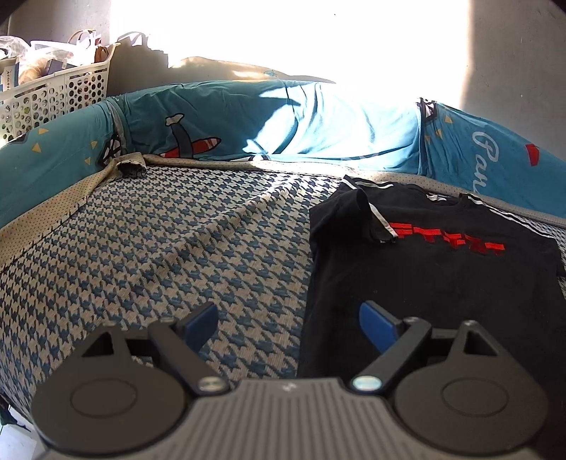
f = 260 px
For this image, determine the depth of the houndstooth bed cover near (176, 247). Measure in cm.
Approximately 29.5 cm
Give the depth of the spot at (106, 333) relative to the camera. Measure in cm.
Approximately 7.8 cm
I'd like the distance from the camera to the black T-shirt near (435, 269). Measure in cm.
Approximately 29.0 cm
is the spot at (147, 269) nearer to camera compared to the spot at (413, 227)
(Y/N)
Y
I want to know how far the spot at (415, 172) is from the camera. Measure in cm.
Approximately 48.1 cm
How far is the spot at (235, 55) from me, looking through this camera (cm)?
Approximately 49.3 cm
The spot at (129, 201) or the spot at (212, 266), farther from camera?
The spot at (129, 201)
